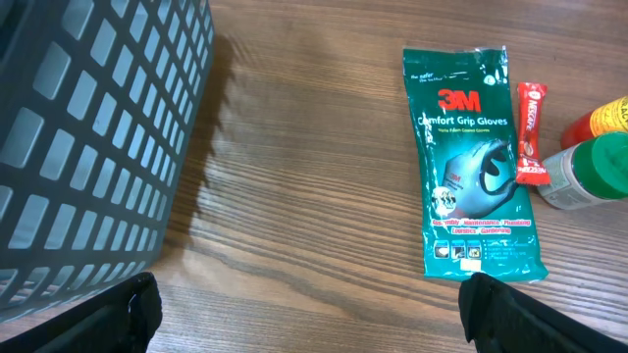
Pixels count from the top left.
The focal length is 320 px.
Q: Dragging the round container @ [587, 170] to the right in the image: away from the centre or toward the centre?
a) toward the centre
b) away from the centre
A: b)
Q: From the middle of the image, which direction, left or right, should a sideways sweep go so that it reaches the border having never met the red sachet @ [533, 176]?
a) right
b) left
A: b)
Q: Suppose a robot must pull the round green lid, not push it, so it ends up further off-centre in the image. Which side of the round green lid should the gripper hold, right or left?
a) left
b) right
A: b)
